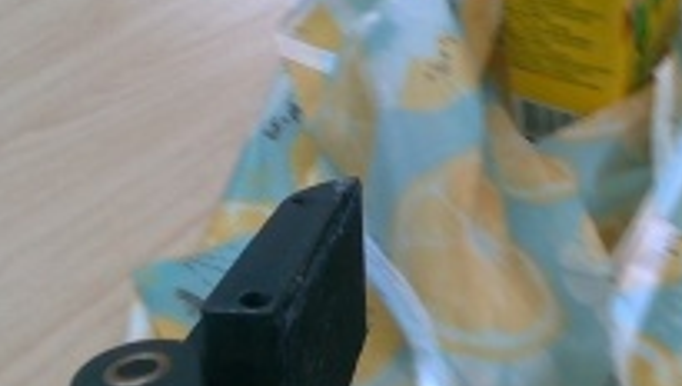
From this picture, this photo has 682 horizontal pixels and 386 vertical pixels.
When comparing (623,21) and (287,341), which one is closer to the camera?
(287,341)

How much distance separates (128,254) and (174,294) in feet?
0.207

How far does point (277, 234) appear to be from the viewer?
89mm

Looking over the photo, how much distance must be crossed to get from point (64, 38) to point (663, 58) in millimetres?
283

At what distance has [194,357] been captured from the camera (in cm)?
7.1

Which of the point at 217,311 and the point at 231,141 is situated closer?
the point at 217,311

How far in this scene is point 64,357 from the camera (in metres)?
0.253

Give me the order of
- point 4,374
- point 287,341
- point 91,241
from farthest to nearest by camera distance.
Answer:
1. point 91,241
2. point 4,374
3. point 287,341

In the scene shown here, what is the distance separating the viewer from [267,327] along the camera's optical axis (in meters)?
0.071

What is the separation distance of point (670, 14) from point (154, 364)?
213 mm

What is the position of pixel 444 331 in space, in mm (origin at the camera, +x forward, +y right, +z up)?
(171, 25, -33)

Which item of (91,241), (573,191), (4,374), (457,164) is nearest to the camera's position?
(457,164)

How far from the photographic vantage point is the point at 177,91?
0.331 m

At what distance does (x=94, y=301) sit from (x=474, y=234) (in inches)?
5.80

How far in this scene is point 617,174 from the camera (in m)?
0.211

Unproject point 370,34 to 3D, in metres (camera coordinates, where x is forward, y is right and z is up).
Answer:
(0.201, 0.009, 0.044)

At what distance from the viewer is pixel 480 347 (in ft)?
0.552

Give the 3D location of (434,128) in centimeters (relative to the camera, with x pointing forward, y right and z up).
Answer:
(18.4, 2.4, 1.7)

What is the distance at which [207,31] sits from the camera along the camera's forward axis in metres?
0.354

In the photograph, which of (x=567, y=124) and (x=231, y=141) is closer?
(x=567, y=124)

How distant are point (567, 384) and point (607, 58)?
9.8 cm

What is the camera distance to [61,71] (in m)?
0.361

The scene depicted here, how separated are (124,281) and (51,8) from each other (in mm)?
194
